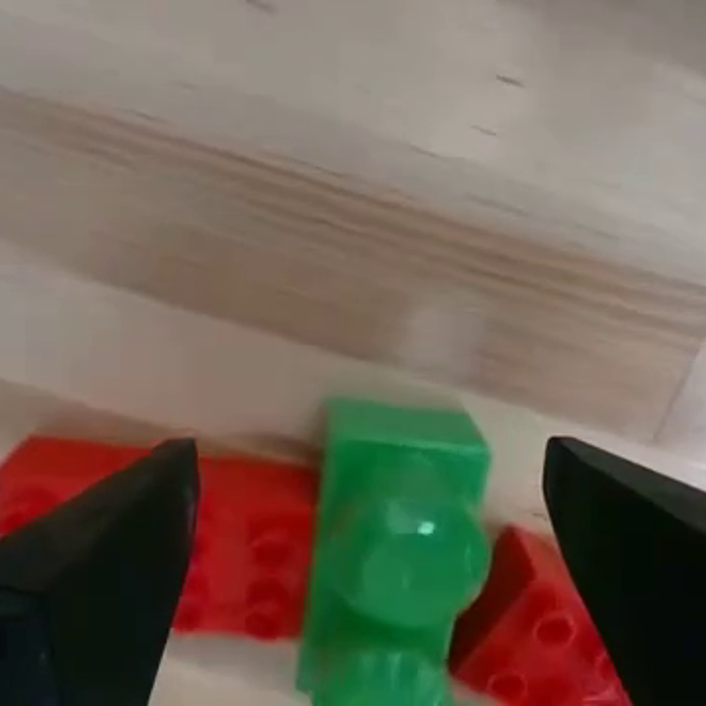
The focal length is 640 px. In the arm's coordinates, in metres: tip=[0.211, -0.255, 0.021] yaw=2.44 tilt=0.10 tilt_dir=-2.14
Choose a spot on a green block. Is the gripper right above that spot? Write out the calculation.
Green block: pixel (401, 534)
Spot straight below the gripper: (372, 421)
Error right in the image: about 0.005 m
Error up in the image: about -0.015 m
Image right, in the arm's axes = (cos(yaw), sin(yaw)) = (cos(2.44), sin(2.44)) = (-0.764, 0.645)
Image up, in the arm's axes = (-sin(yaw), cos(yaw)) = (-0.645, -0.764)
Move = error right * image right + error up * image up = 0.005 * (-0.764, 0.645) + (-0.015) * (-0.645, -0.764) = (0.006, 0.015) m
Target = tip + move = (0.211, -0.255) + (0.006, 0.015) = (0.217, -0.240) m
Distance to move = sqrt(0.006^2 + 0.015^2) = 0.016 m
Lined up (within 0.02 m)? 0.016 < 0.02, so yes
